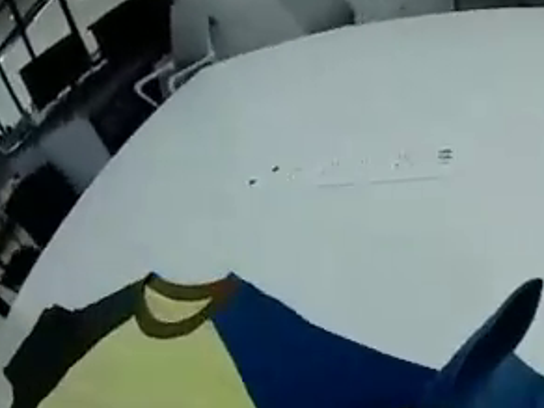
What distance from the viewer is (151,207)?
557 mm

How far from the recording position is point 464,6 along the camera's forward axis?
1.785 metres

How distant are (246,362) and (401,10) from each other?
8.120 feet

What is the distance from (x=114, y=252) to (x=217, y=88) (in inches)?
19.20

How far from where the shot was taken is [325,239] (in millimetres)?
353

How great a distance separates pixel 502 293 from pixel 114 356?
0.362m

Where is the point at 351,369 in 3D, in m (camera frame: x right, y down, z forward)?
(0.048, 0.111, 0.244)

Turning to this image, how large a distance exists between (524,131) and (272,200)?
286 millimetres

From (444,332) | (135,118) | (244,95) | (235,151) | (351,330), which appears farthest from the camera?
(135,118)

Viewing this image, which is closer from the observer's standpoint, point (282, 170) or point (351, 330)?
point (351, 330)

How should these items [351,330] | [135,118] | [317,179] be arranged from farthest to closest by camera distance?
[135,118] → [317,179] → [351,330]

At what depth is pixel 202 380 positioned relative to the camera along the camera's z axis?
288 mm

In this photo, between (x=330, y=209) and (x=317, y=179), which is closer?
(x=330, y=209)

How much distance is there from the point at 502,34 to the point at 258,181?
20.12 inches

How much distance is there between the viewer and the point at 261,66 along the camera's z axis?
87.6cm

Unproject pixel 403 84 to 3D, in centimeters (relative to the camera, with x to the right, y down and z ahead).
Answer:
(18.2, -17.8, 53.3)

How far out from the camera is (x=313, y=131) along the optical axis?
52.0 centimetres

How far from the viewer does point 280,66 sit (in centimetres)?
81.8

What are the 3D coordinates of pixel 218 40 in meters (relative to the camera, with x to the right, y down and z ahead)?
(-0.422, -1.074, 2.476)

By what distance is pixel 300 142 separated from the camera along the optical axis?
1.671 feet

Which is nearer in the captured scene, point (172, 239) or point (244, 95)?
point (172, 239)

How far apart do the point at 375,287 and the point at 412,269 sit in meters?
0.033

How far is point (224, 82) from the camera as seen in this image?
88.2 centimetres
